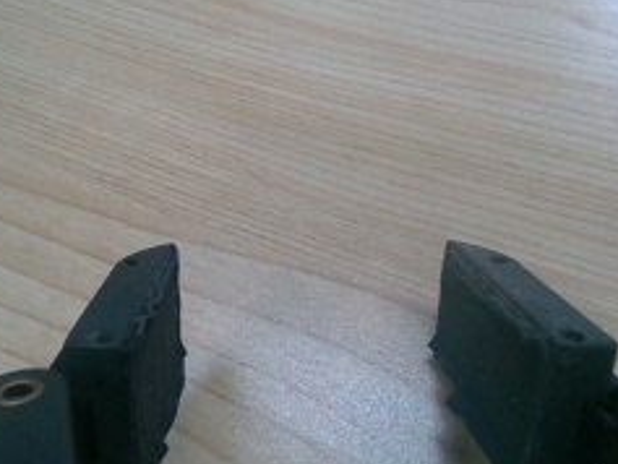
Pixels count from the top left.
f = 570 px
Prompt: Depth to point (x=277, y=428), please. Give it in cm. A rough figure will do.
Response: 10 centimetres.

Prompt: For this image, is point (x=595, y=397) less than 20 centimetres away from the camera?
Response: Yes.

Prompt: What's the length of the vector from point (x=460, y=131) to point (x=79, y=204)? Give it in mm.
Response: 97 millimetres.

